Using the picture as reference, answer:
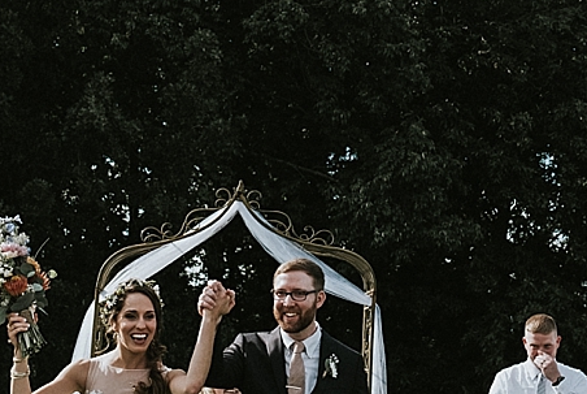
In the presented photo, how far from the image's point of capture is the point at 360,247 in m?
15.3

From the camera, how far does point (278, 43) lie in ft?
52.7

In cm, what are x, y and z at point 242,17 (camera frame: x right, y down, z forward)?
(-64, -222, 1641)

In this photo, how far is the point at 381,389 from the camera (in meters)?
7.41

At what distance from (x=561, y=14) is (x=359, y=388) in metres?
11.9

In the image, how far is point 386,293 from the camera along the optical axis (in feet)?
52.6

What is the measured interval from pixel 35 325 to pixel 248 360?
96 cm

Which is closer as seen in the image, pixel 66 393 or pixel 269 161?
pixel 66 393

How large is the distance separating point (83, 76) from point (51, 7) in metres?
0.96

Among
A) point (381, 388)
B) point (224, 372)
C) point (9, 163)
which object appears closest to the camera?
point (224, 372)

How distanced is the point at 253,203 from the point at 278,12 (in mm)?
7874

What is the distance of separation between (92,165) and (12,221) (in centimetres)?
961

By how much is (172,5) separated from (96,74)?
4.32 ft

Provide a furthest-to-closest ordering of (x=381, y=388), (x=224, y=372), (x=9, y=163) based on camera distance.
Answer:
(x=9, y=163) → (x=381, y=388) → (x=224, y=372)

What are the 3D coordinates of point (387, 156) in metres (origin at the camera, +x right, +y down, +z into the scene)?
(1.05, -0.45, 14.91)

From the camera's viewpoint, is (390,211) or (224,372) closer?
(224,372)

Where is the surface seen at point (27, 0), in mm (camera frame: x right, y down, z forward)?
(-3105, -2295, 15371)

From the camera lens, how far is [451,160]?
15.1m

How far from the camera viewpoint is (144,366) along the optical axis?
5079mm

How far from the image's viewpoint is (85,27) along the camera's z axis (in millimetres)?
15647

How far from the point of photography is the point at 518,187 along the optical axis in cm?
1611

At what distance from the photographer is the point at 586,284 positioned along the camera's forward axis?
16675 mm
